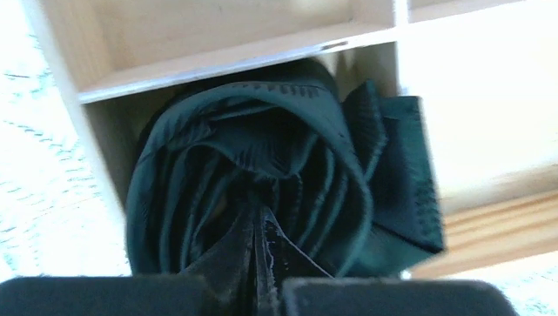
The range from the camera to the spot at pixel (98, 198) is 18.3 centimetres.
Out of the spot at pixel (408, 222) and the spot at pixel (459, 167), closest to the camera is the spot at pixel (408, 222).
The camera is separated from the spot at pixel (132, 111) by 16.5 centimetres.
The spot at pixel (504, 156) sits 20.2 centimetres from the camera.
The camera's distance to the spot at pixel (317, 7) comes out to 16.1 centimetres.
